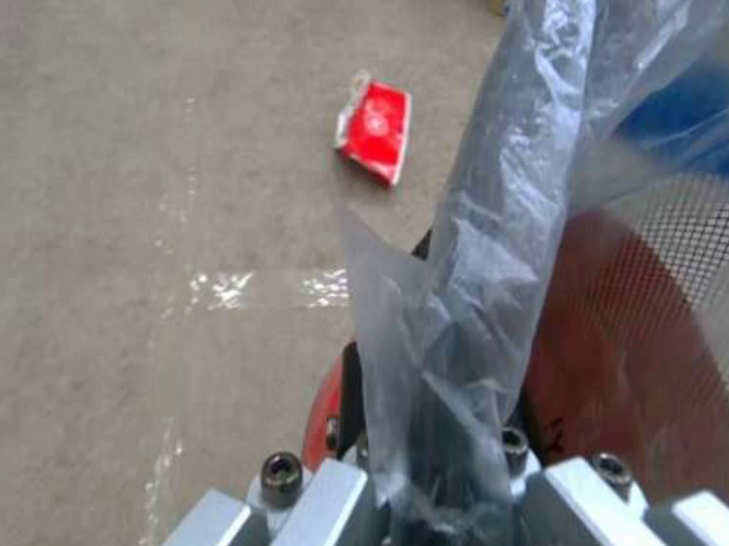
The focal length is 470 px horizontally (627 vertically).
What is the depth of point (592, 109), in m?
0.11
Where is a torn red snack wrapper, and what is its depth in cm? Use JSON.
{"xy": [373, 126], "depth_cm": 68.1}
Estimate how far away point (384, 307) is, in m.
0.11
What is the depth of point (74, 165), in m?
0.62
